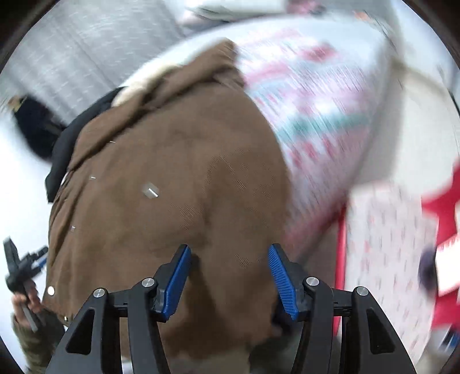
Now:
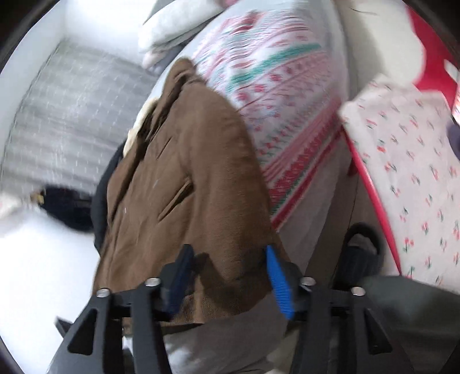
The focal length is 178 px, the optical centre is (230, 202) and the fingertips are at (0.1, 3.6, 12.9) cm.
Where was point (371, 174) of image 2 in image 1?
[348, 261]
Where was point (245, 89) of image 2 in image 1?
[299, 146]
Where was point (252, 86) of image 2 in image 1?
[306, 146]
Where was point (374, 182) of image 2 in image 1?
[347, 268]
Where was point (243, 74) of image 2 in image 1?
[302, 121]
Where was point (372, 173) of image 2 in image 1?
[349, 260]
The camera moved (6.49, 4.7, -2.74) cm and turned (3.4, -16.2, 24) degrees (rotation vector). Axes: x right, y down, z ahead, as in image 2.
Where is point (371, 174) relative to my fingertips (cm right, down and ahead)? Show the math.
Same point in image 1: (348, 261)
Lens distortion: too large to triangulate
Depth ≈ 17.4 cm
Right of the camera ≈ 18.1 cm
Down from the camera ≈ -3.6 cm
From the fingertips = (right, down, depth) − fingertips = (18.1, -3.6, 17.4) − (0.1, 3.6, 12.9) = (18.0, -7.2, 4.5) cm
Between the fingers? no
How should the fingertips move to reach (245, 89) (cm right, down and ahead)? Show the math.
Same point in image 1: (299, 146)
Lens distortion: significant, but it mostly cancels in the depth
Corrected for the turn = (299, 146) rotated by (-3.4, 16.2, -24) degrees = (329, 113)
Parallax in x = 329 − 245 = 84 px
Pixels from centre = 329 − 230 = 99 px
Depth = (focal length × move right − pixels from centre × move ahead) ÷ parallax = (178 × 6.49 − 99 × (-2.74)) ÷ 84 = (1155.22 − (-271.26)) ÷ 84 = 1426.48 ÷ 84 = 17.0 cm
Right of the camera ≈ 1.7 cm
Down from the camera ≈ -12.6 cm
From the fingertips = (right, down, depth) − fingertips = (1.7, -12.6, 17.0) − (0.1, 3.6, 12.9) = (1.6, -16.2, 4.1) cm
Between the fingers? no
